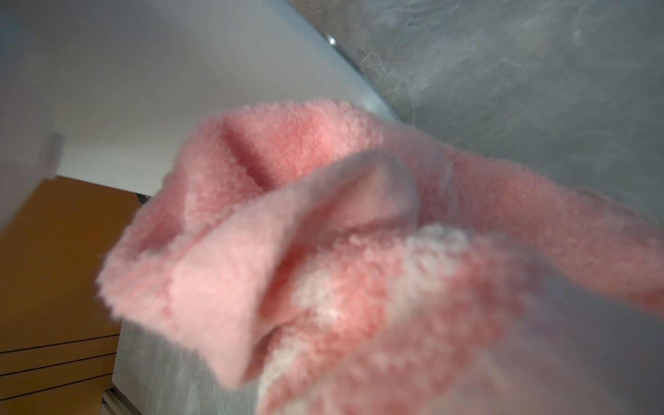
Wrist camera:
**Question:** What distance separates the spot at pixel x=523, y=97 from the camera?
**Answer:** 10.7 centimetres

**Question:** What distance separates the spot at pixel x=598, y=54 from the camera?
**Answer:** 9.4 centimetres

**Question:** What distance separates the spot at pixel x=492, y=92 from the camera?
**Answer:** 11.6 centimetres

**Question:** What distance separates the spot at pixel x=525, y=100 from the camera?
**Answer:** 10.7 centimetres

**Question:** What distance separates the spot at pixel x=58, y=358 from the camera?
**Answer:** 47.6 centimetres

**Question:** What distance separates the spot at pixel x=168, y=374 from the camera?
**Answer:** 31.0 centimetres

